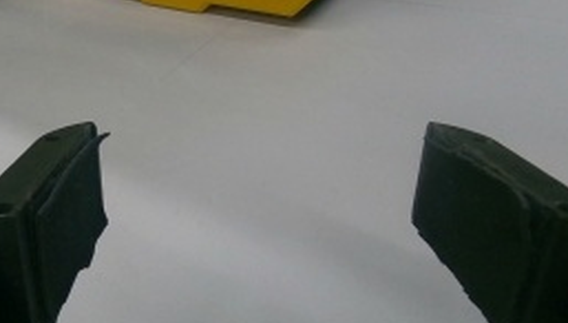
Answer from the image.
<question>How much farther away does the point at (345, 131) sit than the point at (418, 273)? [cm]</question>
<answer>5.4 cm.</answer>
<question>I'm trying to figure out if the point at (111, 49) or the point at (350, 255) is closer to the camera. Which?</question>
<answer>The point at (350, 255).</answer>
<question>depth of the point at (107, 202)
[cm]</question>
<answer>17.8 cm.</answer>
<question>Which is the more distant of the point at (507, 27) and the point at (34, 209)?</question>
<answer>The point at (507, 27).</answer>
